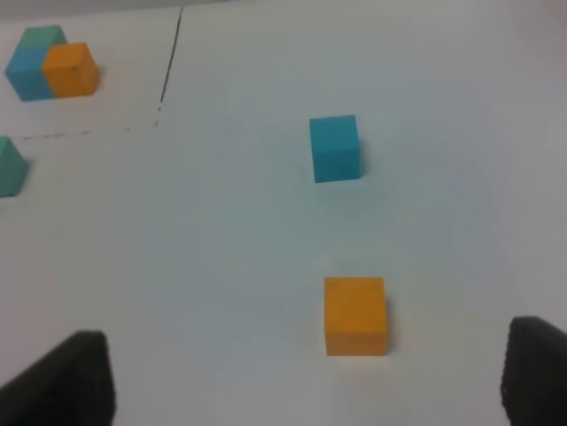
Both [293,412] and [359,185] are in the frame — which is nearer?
[293,412]

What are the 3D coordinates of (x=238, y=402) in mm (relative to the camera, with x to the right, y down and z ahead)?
(-30, 122, 351)

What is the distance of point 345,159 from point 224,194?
0.356ft

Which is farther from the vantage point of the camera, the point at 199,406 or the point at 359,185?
the point at 359,185

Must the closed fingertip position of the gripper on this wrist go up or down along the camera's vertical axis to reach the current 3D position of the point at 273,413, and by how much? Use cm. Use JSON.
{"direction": "down", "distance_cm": 9.7}

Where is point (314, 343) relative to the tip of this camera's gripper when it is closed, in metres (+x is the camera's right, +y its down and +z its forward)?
(0.018, 0.060, 0.255)

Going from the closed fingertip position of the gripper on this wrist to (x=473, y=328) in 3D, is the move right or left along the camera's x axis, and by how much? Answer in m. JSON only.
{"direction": "right", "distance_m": 0.127}

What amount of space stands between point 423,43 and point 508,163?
0.625 ft

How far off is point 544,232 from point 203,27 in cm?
43.2

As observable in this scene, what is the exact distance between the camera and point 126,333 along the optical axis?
38.7 cm

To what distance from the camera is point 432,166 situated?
0.475 metres

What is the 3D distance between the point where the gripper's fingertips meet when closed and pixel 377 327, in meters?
0.231

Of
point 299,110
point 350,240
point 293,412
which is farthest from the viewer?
point 299,110

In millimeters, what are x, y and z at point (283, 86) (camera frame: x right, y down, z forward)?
(-2, -131, 558)

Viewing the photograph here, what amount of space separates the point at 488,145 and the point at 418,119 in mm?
69

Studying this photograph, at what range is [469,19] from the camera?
2.026ft

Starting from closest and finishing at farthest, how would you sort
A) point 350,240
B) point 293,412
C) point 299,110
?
1. point 293,412
2. point 350,240
3. point 299,110

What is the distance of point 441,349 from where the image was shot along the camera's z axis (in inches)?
14.44

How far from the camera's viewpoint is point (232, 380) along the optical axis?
0.361m

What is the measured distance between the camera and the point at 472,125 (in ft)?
1.658

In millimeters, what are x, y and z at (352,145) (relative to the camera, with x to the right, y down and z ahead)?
(55, -57, 445)

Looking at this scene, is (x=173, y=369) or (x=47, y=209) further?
(x=47, y=209)

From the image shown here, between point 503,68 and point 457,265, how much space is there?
0.257 meters

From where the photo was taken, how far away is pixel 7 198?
0.475 metres

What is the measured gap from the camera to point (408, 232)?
0.431 m

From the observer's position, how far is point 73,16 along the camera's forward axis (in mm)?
661

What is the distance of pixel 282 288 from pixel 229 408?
94mm
